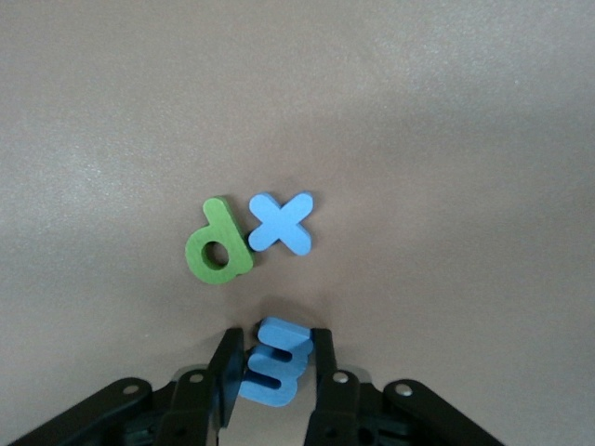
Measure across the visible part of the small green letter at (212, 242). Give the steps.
Physical size ≈ 2.4 cm
Endpoints: (186, 255), (240, 229)
Size in the image = √((240 - 186)² + (255 - 229)²) = 60 px
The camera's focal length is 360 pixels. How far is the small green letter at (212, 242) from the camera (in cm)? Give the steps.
Depth = focal length × physical size / size in the image = 360 × 2.4 / 60 = 14.4 cm
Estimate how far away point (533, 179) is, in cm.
14.1
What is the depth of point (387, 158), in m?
0.140
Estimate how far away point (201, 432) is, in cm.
8.5
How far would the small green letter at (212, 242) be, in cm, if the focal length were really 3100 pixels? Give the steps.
Depth = focal length × physical size / size in the image = 3100 × 2.4 / 60 = 124.0 cm
